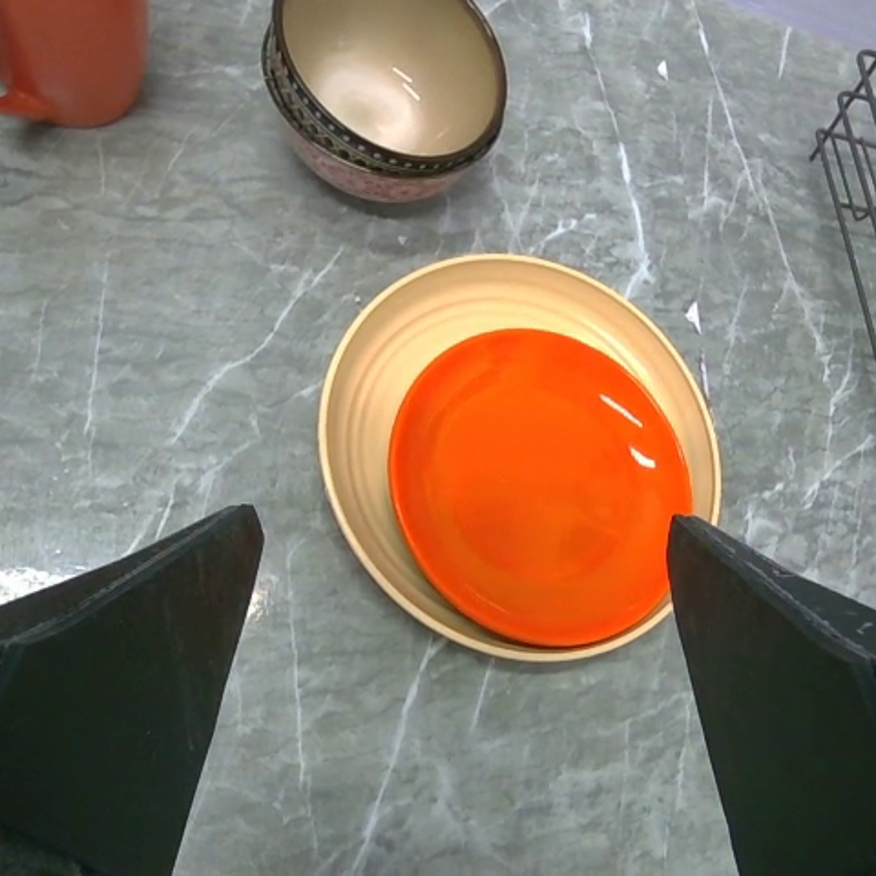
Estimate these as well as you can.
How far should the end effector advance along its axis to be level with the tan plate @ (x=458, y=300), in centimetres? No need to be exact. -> 20 centimetres
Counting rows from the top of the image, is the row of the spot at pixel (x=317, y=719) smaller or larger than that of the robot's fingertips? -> Larger
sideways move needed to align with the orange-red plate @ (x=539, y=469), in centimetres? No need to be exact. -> Right: 3 centimetres
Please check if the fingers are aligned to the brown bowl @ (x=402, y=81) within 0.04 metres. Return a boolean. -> False
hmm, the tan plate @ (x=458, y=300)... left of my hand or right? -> Left
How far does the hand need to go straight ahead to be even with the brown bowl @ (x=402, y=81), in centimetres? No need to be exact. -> 30 centimetres
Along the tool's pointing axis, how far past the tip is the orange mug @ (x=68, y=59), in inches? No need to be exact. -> 9 inches
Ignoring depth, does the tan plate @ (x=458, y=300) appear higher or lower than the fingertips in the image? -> Higher
